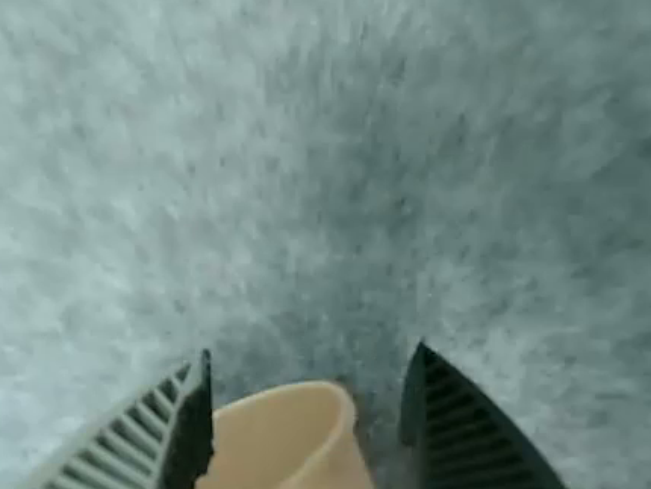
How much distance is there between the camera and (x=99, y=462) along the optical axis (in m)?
0.090

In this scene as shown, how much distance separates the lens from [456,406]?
4.20 inches

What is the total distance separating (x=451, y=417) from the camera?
0.339 feet

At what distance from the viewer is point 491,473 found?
9.1 centimetres

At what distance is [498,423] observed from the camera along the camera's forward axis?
0.336ft

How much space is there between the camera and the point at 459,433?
10.0cm
